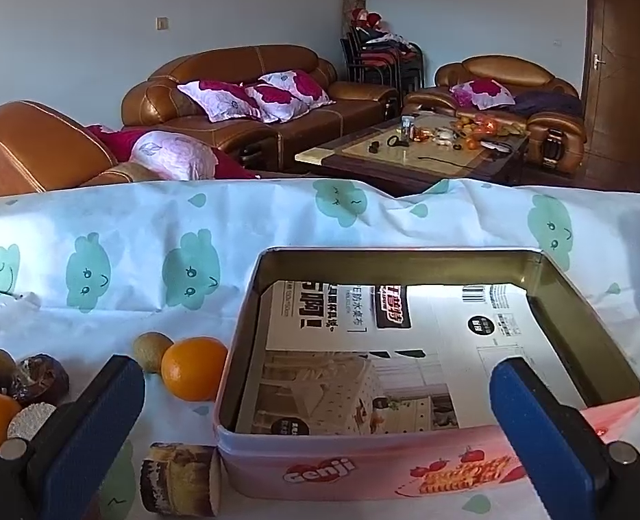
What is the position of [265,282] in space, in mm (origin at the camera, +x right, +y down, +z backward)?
(-37, 15, -283)

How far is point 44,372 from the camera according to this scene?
0.203 metres

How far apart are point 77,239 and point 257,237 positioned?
152 mm

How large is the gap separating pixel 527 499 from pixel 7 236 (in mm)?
429

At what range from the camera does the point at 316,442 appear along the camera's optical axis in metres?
0.150

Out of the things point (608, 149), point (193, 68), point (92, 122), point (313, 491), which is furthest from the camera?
point (608, 149)

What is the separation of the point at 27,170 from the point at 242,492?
1137mm

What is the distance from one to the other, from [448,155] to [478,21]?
2840mm

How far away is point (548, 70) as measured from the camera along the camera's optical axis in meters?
3.428

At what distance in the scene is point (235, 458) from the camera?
0.155 m

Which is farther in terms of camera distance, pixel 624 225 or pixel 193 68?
pixel 193 68

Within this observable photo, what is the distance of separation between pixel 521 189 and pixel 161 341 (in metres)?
0.300

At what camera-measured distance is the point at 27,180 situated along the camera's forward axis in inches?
36.67

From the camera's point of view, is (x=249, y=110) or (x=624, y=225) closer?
(x=624, y=225)

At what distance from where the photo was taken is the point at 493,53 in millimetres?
3618

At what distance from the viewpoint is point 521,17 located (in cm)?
331.1

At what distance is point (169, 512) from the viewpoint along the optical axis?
0.481 feet

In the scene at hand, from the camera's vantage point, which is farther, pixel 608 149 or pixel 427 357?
pixel 608 149

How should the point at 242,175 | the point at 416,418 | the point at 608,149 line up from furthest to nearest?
the point at 608,149, the point at 242,175, the point at 416,418

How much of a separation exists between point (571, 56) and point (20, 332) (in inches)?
178.26

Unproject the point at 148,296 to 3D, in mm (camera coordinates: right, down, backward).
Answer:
(-128, 29, -295)

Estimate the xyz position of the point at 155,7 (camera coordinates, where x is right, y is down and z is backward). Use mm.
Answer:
(-1107, -1690, -2305)

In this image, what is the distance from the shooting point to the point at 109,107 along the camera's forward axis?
2298 mm
